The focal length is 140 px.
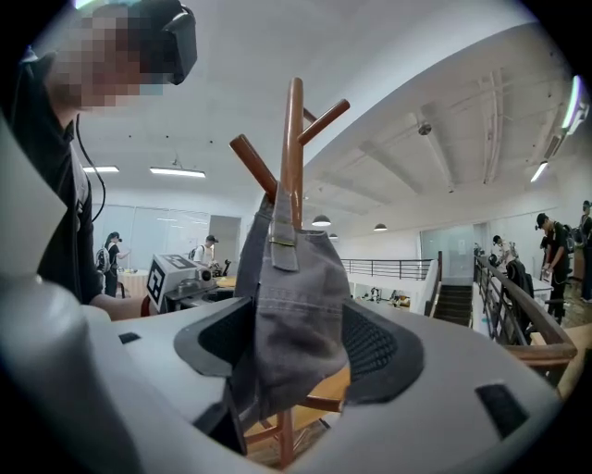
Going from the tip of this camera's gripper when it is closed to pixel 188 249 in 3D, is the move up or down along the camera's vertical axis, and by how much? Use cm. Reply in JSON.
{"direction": "down", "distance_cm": 32.7}

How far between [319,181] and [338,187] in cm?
67.4

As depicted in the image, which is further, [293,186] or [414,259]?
[414,259]

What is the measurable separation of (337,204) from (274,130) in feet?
10.969

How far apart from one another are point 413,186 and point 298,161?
5.322m

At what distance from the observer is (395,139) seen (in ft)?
6.841

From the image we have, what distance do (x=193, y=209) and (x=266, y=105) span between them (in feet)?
9.711

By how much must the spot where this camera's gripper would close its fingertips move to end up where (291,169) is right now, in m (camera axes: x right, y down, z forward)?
(0.001, -0.140, 0.073)

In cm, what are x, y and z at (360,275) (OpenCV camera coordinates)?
(290.5, 187.4, 592.5)

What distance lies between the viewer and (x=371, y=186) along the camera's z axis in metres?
3.922

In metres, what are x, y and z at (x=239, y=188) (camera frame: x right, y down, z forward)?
(-1.638, -1.312, 3.720)

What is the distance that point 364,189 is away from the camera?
13.496ft

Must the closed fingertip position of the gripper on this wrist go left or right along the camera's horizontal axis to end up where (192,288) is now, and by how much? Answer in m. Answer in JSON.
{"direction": "left", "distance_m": 0.153}

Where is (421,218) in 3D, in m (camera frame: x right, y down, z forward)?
(4.274, -0.529, 3.844)

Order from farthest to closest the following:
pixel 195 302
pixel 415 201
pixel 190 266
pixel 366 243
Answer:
pixel 366 243 → pixel 415 201 → pixel 190 266 → pixel 195 302

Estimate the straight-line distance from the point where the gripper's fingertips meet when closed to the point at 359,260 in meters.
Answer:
6.605

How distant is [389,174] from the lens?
327.5 centimetres

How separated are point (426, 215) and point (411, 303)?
3.073 metres

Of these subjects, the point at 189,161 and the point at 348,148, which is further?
the point at 189,161

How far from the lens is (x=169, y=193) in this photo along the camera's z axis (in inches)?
111.93

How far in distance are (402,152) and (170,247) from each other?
5.891 metres

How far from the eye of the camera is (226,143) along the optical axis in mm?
2545

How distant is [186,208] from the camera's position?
3044 millimetres

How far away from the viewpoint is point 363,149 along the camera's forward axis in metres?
2.586

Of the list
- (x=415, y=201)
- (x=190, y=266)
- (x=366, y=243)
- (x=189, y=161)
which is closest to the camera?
(x=190, y=266)

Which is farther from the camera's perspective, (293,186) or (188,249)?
(188,249)

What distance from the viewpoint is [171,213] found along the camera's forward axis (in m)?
2.857
